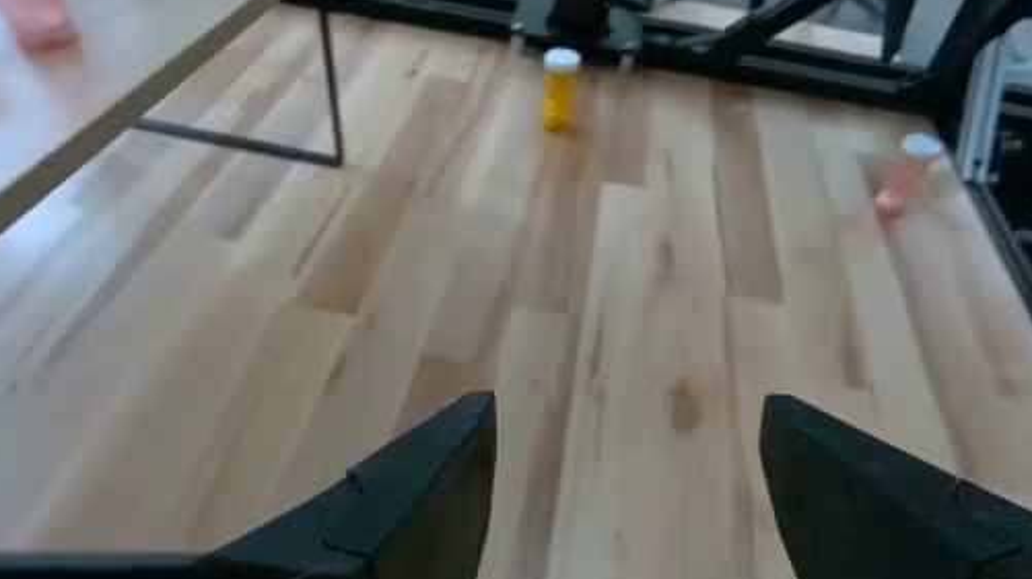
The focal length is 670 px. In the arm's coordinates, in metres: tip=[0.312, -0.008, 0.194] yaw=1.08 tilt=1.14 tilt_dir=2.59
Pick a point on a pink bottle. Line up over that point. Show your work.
Pink bottle: pixel (38, 36)
Where the gripper would land: below the image
Gap right in the image ≈ -0.230 m
Gap up in the image ≈ 0.212 m
Image right, in the arm's axes = (cos(yaw), sin(yaw)) = (cos(1.08), sin(1.08)) = (0.471, 0.882)
Image up, in the arm's axes = (-sin(yaw), cos(yaw)) = (-0.882, 0.471)
Move = gap right · image right + gap up · image up = -0.230 · (0.471, 0.882) + 0.212 · (-0.882, 0.471) = (-0.295, -0.103) m
Target = tip + move = (0.312, -0.008) + (-0.295, -0.103) = (0.017, -0.111) m
Length of the move = √((-0.295)² + (-0.103)²) = 0.312 m
Lined up before the move (within 0.02 m)? 0.312 ≥ 0.02, so no
